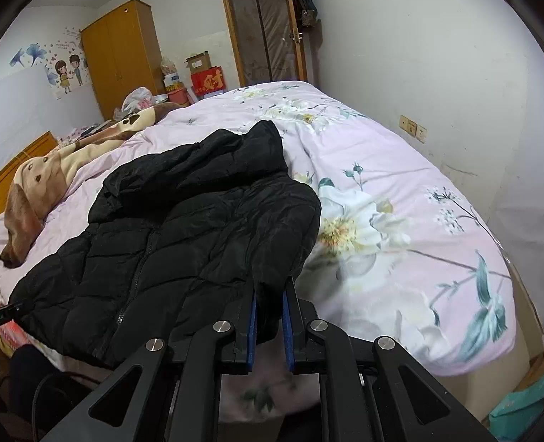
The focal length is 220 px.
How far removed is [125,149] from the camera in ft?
2.537

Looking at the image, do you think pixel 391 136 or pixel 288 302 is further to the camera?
pixel 391 136

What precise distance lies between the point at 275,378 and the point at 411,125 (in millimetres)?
1464

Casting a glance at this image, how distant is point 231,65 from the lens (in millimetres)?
2346

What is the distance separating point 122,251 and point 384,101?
1.719 metres

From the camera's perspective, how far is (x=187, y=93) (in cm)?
235.6

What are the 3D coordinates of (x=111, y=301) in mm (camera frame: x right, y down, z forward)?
(-206, 102, 211)

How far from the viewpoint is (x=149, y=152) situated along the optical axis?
2.379 feet

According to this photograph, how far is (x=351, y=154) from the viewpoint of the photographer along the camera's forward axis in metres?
0.415

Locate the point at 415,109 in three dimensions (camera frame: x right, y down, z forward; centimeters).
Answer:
(86.5, -67.8, 98.1)

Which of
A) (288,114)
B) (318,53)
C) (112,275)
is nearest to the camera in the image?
(112,275)

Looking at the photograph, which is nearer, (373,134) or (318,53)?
(373,134)

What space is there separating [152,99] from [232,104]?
1460mm

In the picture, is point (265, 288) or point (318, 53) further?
point (318, 53)

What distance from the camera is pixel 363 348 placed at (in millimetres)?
63

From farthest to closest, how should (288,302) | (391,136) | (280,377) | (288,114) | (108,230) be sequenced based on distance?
(288,114)
(391,136)
(108,230)
(280,377)
(288,302)

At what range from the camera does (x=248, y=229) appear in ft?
0.770

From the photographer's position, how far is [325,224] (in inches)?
12.10

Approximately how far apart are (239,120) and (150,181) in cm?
51.1

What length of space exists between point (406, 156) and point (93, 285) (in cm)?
59.7

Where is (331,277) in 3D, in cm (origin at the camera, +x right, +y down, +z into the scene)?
(6.5, 6.2, 22.9)

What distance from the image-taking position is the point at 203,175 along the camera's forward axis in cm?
32.6

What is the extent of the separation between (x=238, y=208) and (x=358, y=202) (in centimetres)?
17.7
